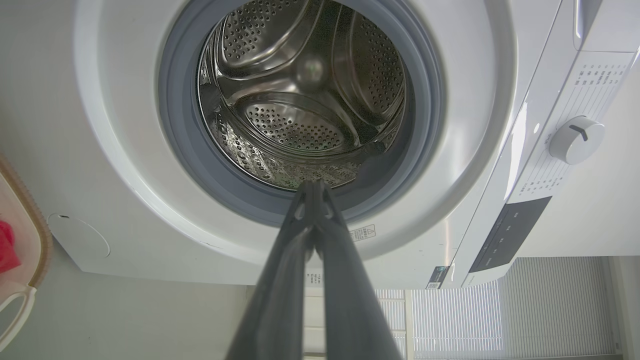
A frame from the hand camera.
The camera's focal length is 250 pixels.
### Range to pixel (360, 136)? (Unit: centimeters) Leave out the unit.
73.3

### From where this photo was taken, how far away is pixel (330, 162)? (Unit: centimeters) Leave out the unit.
74.1

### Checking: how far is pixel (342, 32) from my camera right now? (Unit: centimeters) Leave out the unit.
57.7

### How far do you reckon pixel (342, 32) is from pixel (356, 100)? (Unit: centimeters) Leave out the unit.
17.0

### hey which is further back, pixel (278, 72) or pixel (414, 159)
pixel (278, 72)

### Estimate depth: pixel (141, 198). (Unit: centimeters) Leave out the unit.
35.8

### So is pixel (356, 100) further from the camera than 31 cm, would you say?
yes

